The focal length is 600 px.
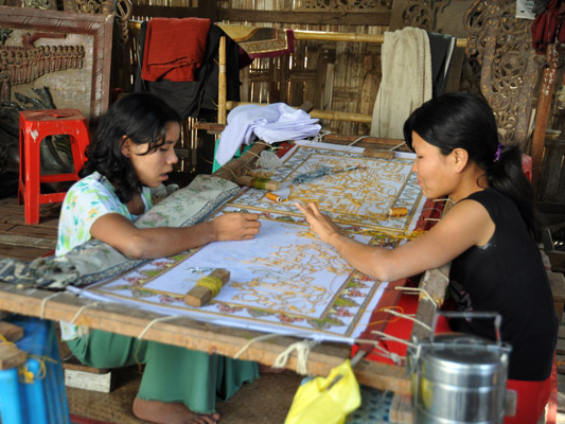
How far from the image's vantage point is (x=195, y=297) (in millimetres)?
1703

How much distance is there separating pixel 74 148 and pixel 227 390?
127 inches

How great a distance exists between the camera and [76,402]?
8.52 feet

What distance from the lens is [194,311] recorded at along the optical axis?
1697mm

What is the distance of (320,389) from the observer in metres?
1.40

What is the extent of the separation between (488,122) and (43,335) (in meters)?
1.63

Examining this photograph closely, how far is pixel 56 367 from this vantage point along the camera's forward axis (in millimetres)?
1764

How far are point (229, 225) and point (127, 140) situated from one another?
1.71 ft

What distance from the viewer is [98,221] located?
2098 mm

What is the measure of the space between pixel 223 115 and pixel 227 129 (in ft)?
4.54

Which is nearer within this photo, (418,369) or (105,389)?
(418,369)

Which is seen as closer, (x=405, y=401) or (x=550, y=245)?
(x=405, y=401)

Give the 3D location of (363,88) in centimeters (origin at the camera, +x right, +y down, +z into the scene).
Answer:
(93, -143, 693)

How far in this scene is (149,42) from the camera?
17.8 feet

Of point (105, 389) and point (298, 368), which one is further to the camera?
point (105, 389)

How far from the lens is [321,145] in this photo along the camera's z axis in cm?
389

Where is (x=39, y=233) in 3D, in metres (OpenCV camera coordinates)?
(-1.89, 0.17, 4.68)

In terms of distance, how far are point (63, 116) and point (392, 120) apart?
2737 millimetres

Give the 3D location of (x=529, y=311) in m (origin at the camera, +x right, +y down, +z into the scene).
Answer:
(0.87, 0.35, 2.11)

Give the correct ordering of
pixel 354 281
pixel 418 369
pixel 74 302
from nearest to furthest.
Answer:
pixel 418 369 → pixel 74 302 → pixel 354 281

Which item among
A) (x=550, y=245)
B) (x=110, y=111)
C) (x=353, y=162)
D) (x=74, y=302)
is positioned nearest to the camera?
(x=74, y=302)

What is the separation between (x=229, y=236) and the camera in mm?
2344

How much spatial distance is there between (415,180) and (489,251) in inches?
50.5
